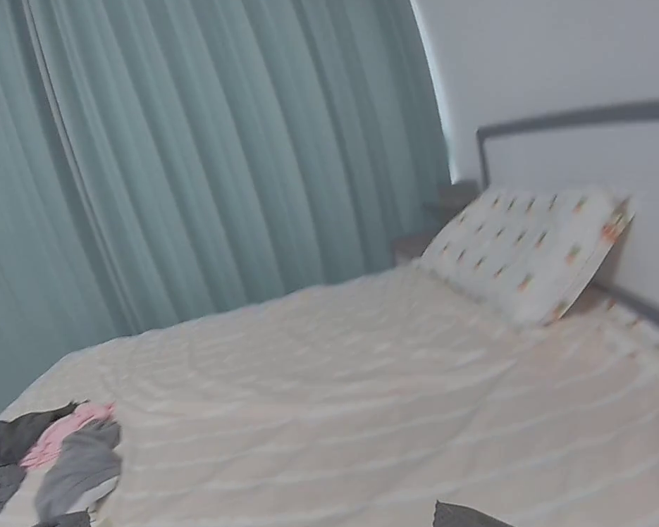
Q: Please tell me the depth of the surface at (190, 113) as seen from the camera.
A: 1525mm
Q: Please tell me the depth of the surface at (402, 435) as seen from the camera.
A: 563mm
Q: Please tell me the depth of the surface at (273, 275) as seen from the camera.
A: 1732mm
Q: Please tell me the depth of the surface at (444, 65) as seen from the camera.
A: 1545mm
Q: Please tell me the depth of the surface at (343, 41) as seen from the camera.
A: 1575mm
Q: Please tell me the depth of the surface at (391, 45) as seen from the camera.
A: 1613mm
